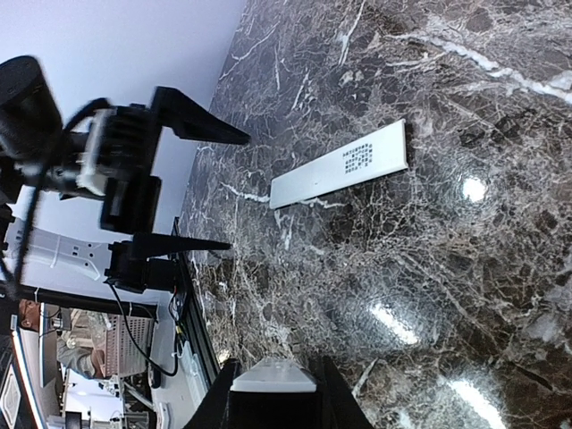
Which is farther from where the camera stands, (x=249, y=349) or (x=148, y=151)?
(x=249, y=349)

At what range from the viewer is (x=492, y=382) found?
0.288 ft

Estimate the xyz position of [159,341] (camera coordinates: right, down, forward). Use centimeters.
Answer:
(-30.6, 32.7, 71.0)

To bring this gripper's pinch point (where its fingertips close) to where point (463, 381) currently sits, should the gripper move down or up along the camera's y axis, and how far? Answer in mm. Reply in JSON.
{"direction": "down", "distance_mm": 18}

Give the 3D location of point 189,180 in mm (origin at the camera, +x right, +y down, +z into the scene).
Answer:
(-216, -84, 722)

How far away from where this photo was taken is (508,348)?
0.284 ft

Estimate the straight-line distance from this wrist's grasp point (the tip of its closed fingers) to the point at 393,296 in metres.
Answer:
0.079

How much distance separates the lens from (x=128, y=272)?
0.493m

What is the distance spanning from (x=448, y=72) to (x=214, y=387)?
17.2cm

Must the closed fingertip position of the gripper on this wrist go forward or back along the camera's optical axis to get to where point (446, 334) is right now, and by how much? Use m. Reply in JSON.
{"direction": "forward", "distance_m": 0.020}

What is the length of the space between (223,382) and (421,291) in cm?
10.0

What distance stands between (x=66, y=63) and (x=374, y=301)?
0.747 m

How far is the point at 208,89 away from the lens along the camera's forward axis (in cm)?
65.3

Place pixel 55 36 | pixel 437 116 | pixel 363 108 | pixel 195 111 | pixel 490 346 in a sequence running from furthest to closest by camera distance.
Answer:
1. pixel 55 36
2. pixel 195 111
3. pixel 363 108
4. pixel 437 116
5. pixel 490 346

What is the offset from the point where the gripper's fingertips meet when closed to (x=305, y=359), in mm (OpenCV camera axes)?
(19, 49, 104)

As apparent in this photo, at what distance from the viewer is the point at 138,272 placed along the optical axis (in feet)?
1.671

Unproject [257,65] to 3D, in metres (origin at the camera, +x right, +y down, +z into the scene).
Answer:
(-0.028, -0.213, 0.401)

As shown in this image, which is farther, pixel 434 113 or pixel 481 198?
pixel 434 113

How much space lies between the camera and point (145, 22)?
1.817 ft

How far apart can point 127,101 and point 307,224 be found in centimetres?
58.8

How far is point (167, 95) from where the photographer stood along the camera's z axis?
21.3 centimetres

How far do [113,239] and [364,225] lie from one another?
709mm

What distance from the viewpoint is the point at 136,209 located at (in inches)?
9.36

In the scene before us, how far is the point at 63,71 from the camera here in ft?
1.705

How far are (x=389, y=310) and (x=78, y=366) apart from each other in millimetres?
1524

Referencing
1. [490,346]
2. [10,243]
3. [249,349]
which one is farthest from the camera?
[10,243]

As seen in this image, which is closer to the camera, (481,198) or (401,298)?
(481,198)
